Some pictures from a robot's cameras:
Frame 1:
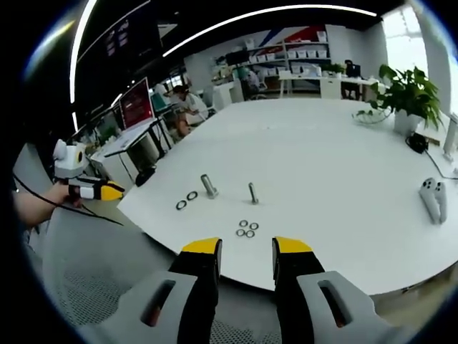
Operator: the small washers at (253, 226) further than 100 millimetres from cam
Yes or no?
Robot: yes
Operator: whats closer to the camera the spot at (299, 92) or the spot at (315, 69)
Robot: the spot at (315, 69)
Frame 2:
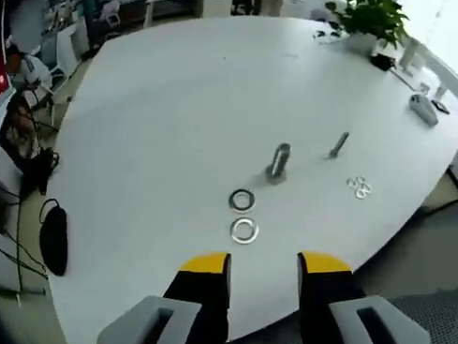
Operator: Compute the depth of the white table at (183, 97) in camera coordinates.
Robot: 405 millimetres
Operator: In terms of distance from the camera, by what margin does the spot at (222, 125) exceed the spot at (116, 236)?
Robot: 111 millimetres
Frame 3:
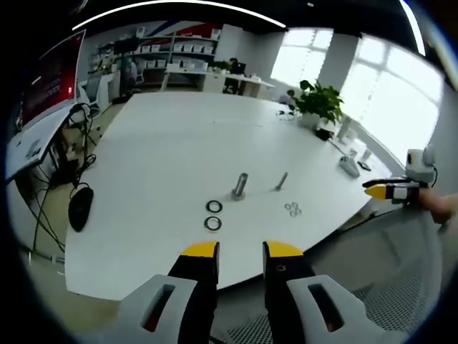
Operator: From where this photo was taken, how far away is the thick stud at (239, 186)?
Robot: 322 millimetres
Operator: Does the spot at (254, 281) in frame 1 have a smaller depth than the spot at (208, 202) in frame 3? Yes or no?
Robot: yes
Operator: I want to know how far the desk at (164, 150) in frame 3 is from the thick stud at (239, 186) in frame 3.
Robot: 262 millimetres
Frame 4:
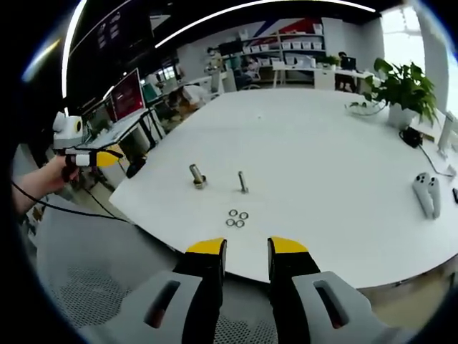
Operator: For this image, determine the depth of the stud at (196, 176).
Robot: 365 millimetres
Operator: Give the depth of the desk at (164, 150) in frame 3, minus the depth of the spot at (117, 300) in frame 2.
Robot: 221 millimetres
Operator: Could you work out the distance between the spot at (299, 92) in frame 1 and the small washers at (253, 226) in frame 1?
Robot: 4925 millimetres
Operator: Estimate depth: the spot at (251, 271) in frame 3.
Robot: 231 millimetres
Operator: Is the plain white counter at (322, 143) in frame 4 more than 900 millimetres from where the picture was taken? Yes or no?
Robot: no
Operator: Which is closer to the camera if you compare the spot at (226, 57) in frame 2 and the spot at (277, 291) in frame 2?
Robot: the spot at (277, 291) in frame 2
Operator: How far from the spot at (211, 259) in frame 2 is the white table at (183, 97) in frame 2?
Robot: 383 millimetres
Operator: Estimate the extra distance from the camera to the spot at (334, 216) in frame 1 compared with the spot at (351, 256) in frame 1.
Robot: 78 millimetres
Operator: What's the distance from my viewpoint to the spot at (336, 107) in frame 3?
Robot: 816 millimetres
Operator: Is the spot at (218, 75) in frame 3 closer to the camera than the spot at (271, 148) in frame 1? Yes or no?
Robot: no
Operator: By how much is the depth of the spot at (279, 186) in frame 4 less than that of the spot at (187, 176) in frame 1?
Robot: 165 millimetres
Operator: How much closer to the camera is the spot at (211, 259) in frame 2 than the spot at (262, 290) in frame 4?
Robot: 90 millimetres
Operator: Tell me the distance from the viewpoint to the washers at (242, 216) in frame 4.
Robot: 301 millimetres
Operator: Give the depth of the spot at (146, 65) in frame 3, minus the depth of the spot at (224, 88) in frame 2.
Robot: 2743 millimetres
